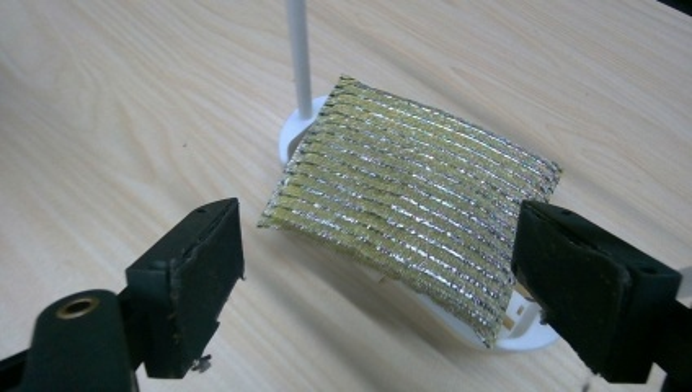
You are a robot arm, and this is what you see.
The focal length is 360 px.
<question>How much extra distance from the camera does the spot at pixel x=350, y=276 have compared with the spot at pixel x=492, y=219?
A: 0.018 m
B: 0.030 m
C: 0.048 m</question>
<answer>B</answer>
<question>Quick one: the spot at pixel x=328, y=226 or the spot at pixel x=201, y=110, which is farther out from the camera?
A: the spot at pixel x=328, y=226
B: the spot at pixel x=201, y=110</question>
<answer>B</answer>
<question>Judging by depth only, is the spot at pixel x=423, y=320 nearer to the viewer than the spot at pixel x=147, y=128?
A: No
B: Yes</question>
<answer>B</answer>
